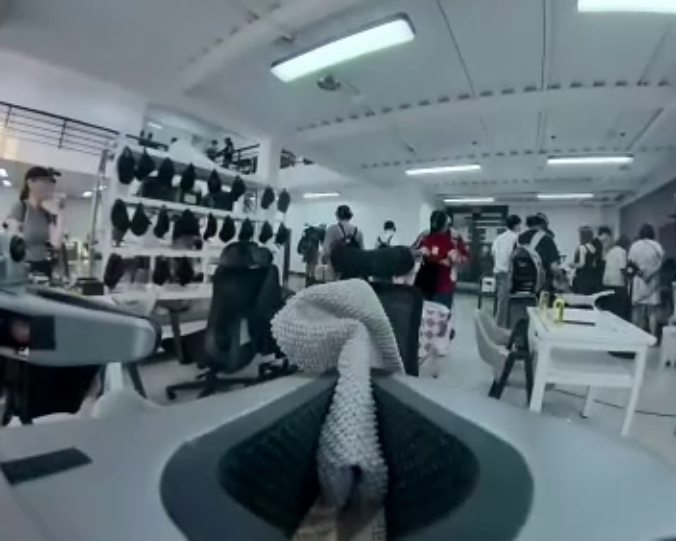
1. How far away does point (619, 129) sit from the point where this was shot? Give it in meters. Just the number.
2.61
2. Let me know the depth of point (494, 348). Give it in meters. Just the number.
1.55
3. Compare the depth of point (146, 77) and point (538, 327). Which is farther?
point (146, 77)
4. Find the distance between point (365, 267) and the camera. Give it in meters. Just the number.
1.18
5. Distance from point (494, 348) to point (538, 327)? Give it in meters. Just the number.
0.28
